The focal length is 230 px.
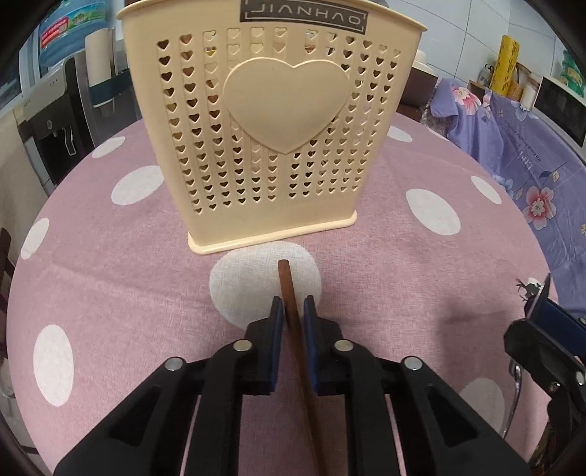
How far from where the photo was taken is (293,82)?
0.076 metres

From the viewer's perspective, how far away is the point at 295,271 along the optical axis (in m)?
0.146

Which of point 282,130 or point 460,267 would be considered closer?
point 282,130

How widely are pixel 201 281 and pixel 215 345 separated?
0.044m

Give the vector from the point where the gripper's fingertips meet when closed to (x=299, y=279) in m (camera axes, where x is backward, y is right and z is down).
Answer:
(-0.012, 0.004, -0.013)

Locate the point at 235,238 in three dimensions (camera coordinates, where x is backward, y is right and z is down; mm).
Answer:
(-151, -39, -5)

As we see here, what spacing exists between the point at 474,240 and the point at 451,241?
42mm

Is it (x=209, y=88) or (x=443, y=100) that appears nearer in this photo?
(x=209, y=88)

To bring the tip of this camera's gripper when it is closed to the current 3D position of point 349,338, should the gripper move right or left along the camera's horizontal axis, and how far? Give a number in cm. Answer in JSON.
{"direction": "right", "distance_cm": 3.3}

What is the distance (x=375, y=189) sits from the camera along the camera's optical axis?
209mm

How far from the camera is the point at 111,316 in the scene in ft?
0.364

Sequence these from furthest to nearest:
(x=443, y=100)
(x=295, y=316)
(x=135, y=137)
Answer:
1. (x=443, y=100)
2. (x=135, y=137)
3. (x=295, y=316)

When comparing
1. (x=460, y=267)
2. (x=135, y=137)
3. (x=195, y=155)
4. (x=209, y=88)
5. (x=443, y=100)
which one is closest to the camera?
(x=209, y=88)

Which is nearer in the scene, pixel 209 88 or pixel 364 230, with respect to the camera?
pixel 209 88

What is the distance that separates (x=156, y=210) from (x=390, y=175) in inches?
9.61

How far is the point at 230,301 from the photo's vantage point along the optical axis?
5.10 inches

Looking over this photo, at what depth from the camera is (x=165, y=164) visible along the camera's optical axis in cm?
9.1

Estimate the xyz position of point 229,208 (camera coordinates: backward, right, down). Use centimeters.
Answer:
(-12.9, -3.8, -2.2)

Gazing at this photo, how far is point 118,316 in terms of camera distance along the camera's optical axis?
0.367ft

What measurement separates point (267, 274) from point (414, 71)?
621 millimetres

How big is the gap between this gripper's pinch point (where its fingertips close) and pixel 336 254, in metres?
0.050

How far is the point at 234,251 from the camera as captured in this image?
0.498 feet

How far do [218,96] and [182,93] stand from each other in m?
0.015

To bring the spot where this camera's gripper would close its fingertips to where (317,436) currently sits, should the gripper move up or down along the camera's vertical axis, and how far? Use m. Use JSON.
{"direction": "down", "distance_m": 0.064}

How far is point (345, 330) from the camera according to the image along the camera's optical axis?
12.3cm

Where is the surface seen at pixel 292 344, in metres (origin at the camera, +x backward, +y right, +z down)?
(-0.116, 0.000, 0.054)

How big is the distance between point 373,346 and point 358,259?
63 mm
